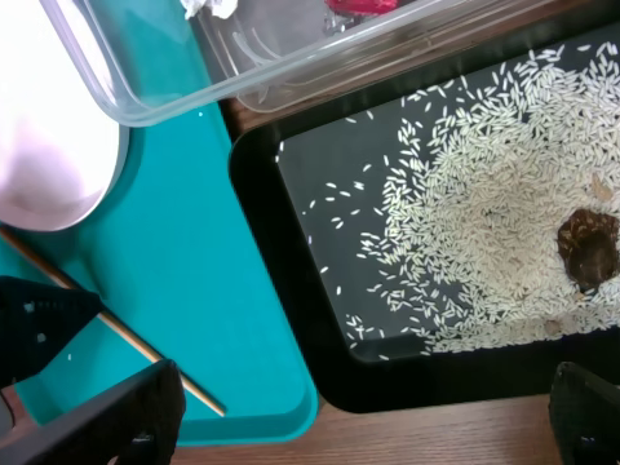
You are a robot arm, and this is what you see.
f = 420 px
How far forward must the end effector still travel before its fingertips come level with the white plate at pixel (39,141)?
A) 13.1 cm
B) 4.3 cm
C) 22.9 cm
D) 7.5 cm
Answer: C
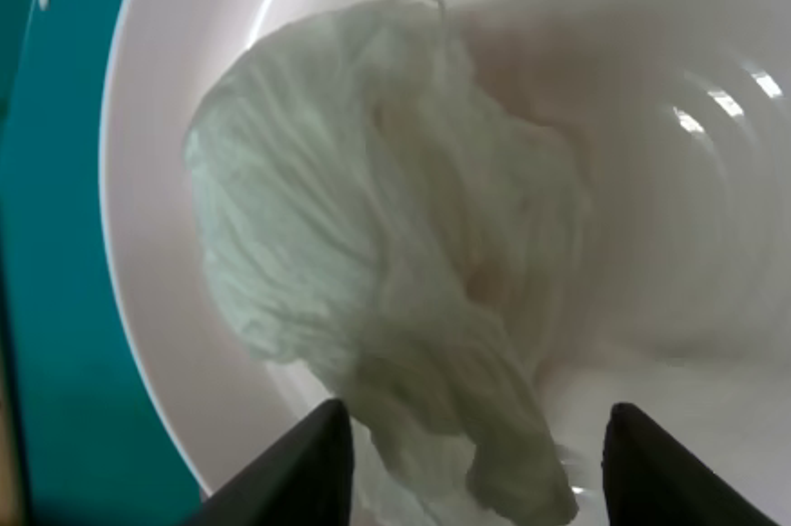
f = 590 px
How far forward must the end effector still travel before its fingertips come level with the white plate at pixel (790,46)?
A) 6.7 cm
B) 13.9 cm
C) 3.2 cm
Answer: C
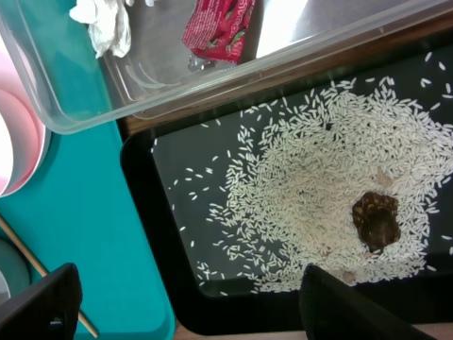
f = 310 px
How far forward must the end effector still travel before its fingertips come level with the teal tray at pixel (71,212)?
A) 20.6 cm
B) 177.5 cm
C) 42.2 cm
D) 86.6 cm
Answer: A
